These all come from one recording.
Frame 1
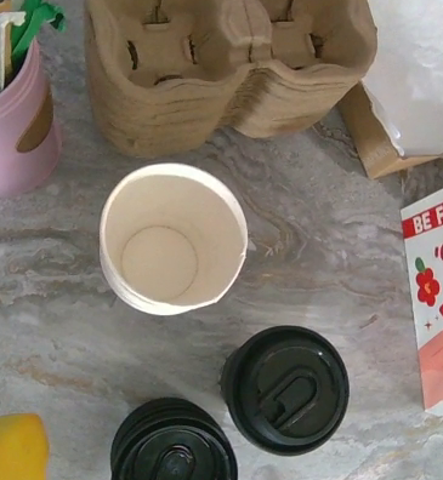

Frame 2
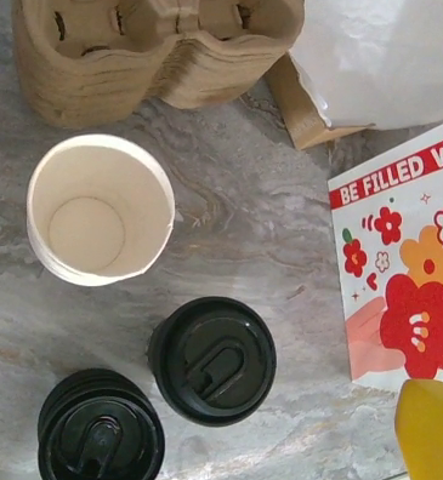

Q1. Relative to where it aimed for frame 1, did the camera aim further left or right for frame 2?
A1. Right

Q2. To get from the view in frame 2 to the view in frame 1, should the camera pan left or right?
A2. Left

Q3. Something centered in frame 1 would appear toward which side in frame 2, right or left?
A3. Left

